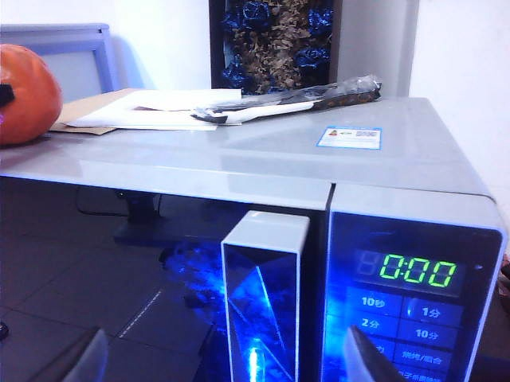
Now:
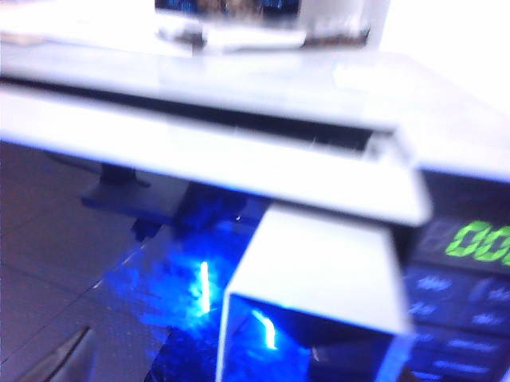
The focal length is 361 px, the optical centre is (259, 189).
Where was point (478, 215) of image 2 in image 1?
[394, 246]
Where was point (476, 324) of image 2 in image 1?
[418, 337]
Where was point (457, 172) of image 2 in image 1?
[370, 214]
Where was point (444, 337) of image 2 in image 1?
[395, 348]
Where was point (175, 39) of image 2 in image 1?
[206, 115]
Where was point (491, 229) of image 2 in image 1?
[408, 256]
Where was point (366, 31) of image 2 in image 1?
[377, 87]
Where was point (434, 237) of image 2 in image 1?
[367, 263]
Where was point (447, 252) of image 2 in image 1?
[381, 275]
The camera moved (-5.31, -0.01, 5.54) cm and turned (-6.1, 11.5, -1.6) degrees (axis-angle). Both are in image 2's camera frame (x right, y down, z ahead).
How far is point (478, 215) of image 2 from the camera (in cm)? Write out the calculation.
Match in image 1: (394, 246)
Lens distortion: small
Corrected for the turn = (394, 246) rotated by (6.1, -11.5, 1.6) degrees = (314, 208)
Shift in x = 314 - 478 = -164 px
Pixels from centre = 314 - 259 = 55 px
Depth = (focal length * move right - pixels from centre * move ahead) / shift = (361 * (-5.31) - 55 * 5.54) / (-164) = (-1916.91 - 304.7) / (-164) = -2221.61 / (-164) = 13.5 cm
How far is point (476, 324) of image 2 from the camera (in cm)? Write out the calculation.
Match in image 1: (418, 337)
Lens distortion: small
Corrected for the turn = (418, 337) rotated by (6.1, -11.5, 1.6) degrees = (330, 289)
Shift in x = 330 - 476 = -146 px
Pixels from centre = 330 - 259 = 71 px
Depth = (focal length * move right - pixels from centre * move ahead) / shift = (361 * (-5.31) - 71 * 5.54) / (-146) = (-1916.91 - 393.34) / (-146) = -2310.25 / (-146) = 15.8 cm
